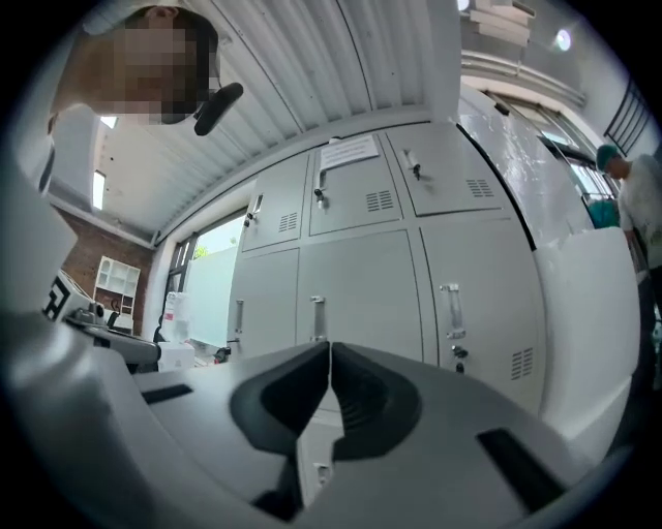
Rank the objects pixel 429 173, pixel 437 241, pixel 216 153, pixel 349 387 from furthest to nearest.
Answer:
pixel 216 153
pixel 429 173
pixel 437 241
pixel 349 387

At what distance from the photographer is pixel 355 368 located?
81 mm

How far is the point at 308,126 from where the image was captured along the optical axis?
4.139 feet

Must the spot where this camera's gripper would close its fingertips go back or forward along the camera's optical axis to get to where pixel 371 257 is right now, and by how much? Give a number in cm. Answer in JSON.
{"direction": "forward", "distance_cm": 25.5}

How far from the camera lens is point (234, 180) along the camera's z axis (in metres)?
1.59

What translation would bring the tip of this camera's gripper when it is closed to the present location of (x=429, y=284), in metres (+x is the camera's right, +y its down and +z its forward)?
(0.211, -0.011, 0.192)

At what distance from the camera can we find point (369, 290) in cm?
34.0

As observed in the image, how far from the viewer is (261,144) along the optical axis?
138.6 cm

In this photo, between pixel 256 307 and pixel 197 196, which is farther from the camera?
pixel 197 196

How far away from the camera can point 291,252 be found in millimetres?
449

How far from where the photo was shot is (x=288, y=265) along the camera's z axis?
439mm

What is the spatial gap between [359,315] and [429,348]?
163 millimetres

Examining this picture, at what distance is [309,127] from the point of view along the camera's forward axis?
1272mm

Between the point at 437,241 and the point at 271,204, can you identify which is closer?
the point at 437,241

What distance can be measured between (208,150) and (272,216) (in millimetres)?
1874

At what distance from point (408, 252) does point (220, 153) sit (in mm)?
2247

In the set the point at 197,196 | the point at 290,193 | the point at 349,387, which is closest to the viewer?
the point at 349,387

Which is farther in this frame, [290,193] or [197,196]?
[197,196]

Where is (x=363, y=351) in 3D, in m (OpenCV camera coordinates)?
(0.019, 0.056, 0.092)

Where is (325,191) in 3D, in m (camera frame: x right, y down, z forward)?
(-0.027, -0.239, 0.477)

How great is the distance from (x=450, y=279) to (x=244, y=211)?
91.99 inches

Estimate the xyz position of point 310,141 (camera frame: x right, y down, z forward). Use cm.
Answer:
(-21.9, -119.2, 125.6)

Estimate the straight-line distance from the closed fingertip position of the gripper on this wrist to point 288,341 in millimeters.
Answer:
319

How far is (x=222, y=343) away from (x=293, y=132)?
244.2 cm

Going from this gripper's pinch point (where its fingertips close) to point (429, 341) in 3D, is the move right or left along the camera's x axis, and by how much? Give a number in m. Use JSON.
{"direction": "right", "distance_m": 0.200}

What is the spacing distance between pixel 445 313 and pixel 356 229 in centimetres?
28.4

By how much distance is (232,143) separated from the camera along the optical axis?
1292 millimetres
